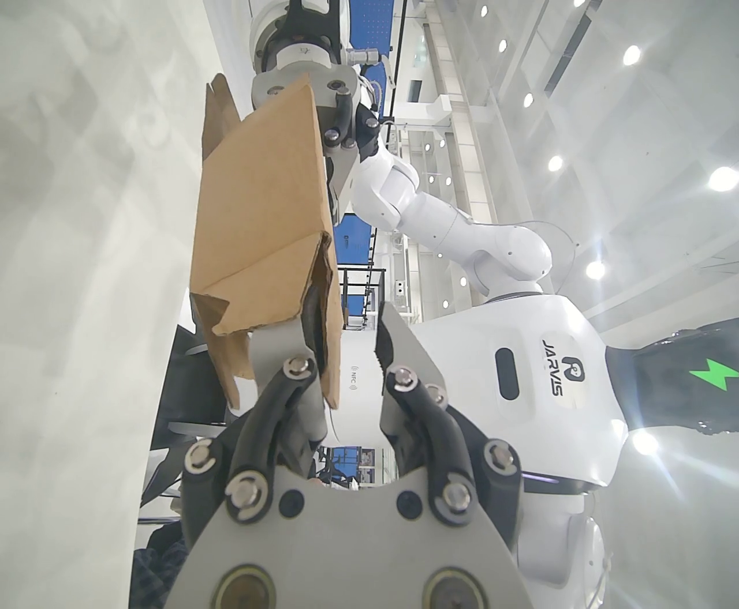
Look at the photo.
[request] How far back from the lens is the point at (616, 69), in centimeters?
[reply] Maybe 320.2 centimeters.
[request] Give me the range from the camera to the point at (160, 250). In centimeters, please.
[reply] Estimated at 32.3 centimeters.
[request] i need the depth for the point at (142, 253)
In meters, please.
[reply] Looks like 0.292 meters.
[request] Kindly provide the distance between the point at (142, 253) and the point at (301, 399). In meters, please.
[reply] roughly 0.313 meters
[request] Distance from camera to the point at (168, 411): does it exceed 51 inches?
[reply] no
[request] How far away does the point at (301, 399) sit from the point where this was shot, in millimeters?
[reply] Estimated at 82 millimeters.
